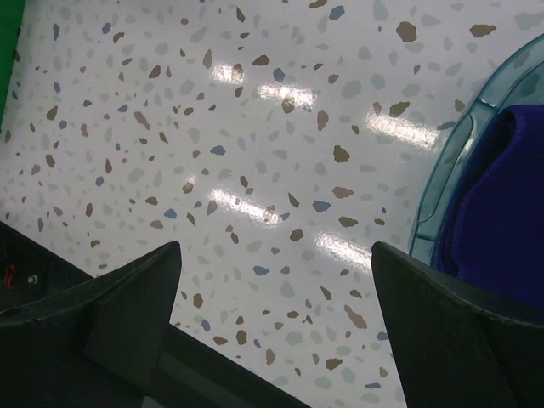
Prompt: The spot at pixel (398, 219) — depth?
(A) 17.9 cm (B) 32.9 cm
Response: B

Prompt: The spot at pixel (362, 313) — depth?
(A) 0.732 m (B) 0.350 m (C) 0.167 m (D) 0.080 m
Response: B

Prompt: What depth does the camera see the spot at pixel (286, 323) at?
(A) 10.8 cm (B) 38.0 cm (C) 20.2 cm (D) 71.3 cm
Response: B

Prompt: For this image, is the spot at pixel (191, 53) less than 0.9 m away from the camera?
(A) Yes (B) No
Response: A

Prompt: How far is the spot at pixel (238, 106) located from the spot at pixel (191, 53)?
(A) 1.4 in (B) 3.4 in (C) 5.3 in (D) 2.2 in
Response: B

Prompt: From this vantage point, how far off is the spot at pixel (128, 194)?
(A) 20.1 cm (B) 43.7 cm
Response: B

